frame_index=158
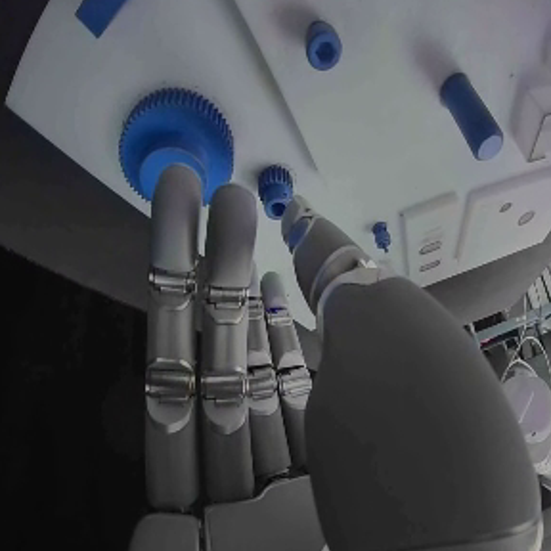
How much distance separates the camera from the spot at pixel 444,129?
11.9 cm or so.
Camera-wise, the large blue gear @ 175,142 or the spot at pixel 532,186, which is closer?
The large blue gear @ 175,142 is closer.
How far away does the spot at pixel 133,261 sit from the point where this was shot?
The spot at pixel 133,261 sits about 21.1 cm away.
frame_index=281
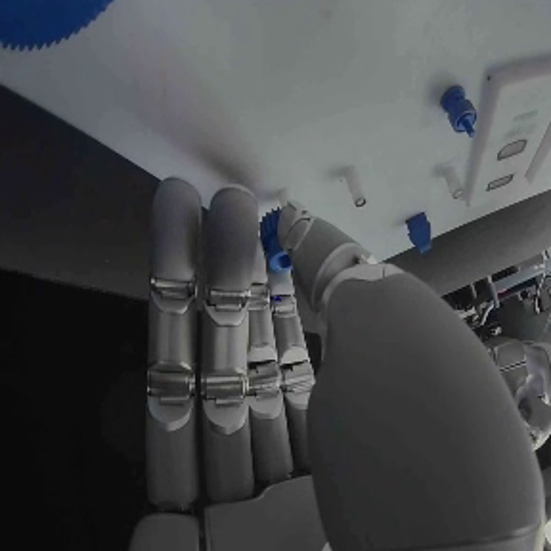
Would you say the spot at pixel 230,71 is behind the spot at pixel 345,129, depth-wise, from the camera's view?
No.
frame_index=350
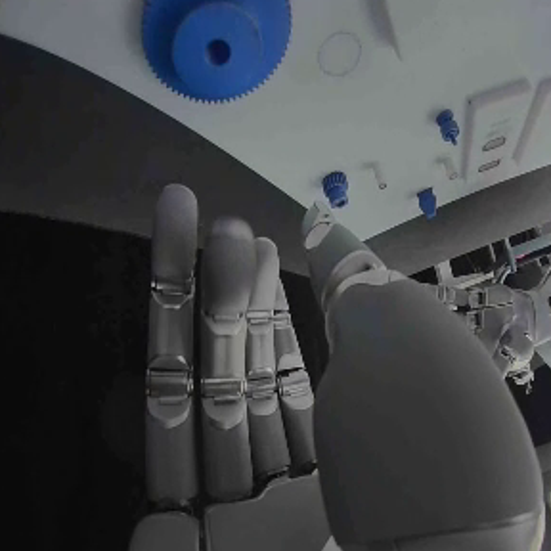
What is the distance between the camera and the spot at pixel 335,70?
12.4 cm from the camera.
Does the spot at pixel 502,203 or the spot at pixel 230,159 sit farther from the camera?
The more distant is the spot at pixel 502,203.
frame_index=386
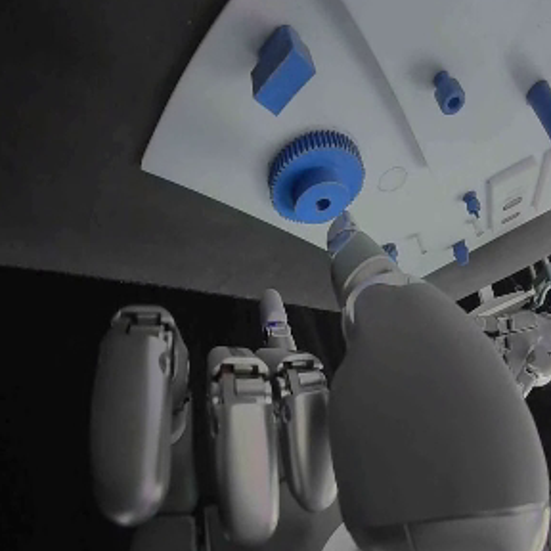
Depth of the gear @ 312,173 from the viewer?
It's about 14.0 cm away.
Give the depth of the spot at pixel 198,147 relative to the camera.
About 13.3 cm from the camera.
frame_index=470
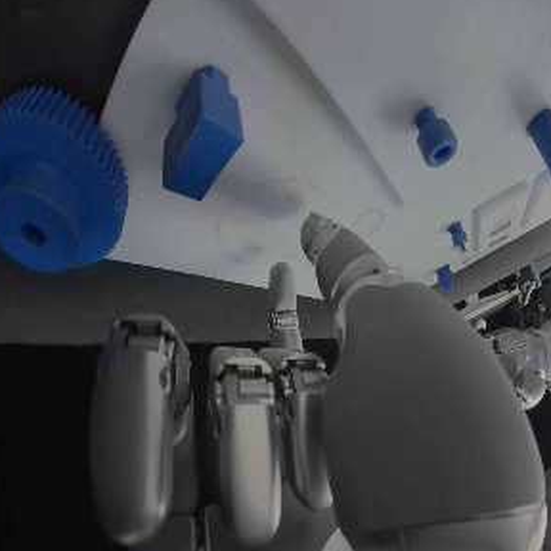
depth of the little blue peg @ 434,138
The camera is 6.9 cm from the little blue peg @ 434,138.
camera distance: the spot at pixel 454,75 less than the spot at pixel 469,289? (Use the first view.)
Yes.
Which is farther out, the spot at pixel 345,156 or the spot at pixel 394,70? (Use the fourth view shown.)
The spot at pixel 345,156 is farther.
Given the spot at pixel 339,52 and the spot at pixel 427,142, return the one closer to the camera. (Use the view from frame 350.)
It's the spot at pixel 339,52.
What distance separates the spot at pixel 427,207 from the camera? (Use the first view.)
18.4 cm or so.
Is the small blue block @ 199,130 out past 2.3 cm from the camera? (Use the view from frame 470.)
Yes.
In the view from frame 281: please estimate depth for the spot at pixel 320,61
It's about 8.7 cm away.
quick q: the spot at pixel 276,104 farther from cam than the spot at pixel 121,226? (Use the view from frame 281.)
No.
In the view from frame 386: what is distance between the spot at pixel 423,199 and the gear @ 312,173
They're about 12.2 cm apart.
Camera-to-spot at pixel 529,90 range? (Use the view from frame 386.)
Roughly 8.6 cm from the viewpoint.
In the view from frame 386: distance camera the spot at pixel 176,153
The camera is 13.2 cm from the spot at pixel 176,153.
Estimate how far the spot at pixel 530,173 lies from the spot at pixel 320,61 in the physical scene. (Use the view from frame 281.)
It's about 20.3 cm.
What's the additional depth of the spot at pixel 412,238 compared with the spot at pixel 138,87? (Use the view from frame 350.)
The spot at pixel 412,238 is farther by 29.0 cm.
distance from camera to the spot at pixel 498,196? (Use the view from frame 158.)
I'd estimate 16.3 cm.
